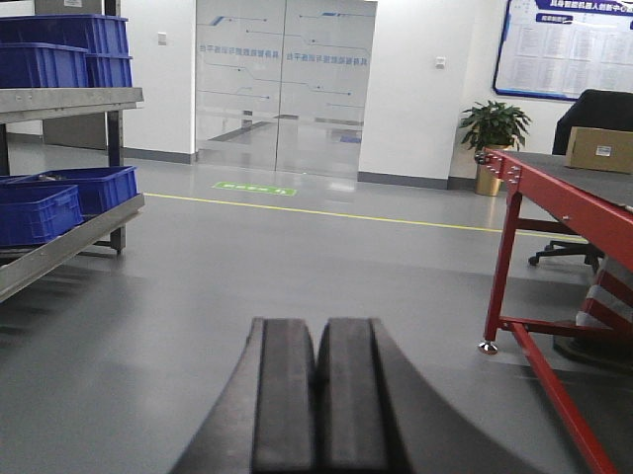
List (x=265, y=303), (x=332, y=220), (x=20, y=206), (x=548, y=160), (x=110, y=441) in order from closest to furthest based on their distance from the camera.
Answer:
1. (x=110, y=441)
2. (x=20, y=206)
3. (x=548, y=160)
4. (x=265, y=303)
5. (x=332, y=220)

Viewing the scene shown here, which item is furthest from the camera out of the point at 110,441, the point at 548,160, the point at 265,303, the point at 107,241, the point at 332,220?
the point at 332,220

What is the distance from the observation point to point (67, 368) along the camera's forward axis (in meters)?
1.674

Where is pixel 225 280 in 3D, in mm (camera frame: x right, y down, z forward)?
(-469, 296, 2463)

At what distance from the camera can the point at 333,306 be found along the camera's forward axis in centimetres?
227.6

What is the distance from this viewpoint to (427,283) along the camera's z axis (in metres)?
2.605

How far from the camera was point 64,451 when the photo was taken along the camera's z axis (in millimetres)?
1325

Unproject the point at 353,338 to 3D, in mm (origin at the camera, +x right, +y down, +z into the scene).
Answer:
(8, 25, 103)

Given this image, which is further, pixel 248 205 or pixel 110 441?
pixel 248 205

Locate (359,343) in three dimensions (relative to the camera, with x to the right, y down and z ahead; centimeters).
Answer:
(0.9, 2.5, 10.1)

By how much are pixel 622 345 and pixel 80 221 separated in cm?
223.8

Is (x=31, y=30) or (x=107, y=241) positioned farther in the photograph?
(x=107, y=241)

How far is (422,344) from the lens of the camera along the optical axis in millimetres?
2010

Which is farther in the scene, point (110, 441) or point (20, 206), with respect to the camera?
point (20, 206)

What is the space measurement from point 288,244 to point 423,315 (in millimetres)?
1100

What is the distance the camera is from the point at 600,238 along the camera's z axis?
45.07 inches

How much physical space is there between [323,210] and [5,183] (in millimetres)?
2281

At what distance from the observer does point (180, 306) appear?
7.101 ft

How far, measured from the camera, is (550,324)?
1918 mm

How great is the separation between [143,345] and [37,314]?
52.8 cm

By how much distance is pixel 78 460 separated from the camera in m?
1.300

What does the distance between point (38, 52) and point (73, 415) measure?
3.853 feet

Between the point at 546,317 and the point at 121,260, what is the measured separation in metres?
2.175
